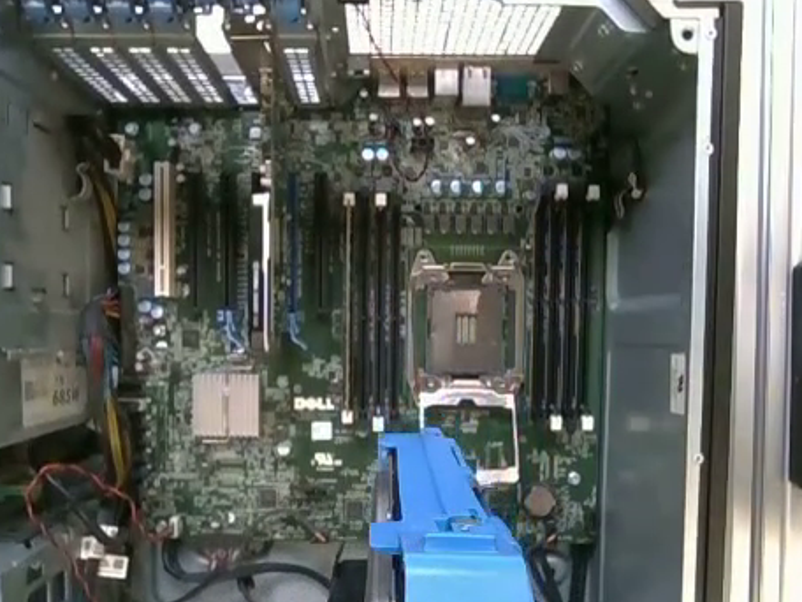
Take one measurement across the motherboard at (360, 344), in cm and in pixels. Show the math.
True span ≈ 29.4 cm
Edge pixels: (360, 90), (360, 535)
Apparent span = 535 − 90 = 445 px
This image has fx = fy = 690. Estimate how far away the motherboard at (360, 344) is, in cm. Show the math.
Distance from the camera = focal length × true span / apparent span = 690 × 29.4 / 445 = 45.6 cm
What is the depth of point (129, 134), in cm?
45.0
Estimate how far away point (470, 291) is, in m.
0.455
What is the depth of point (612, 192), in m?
0.440
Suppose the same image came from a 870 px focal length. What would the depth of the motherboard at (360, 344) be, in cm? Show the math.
Distance from the camera = focal length × true span / apparent span = 870 × 29.4 / 445 = 57.5 cm
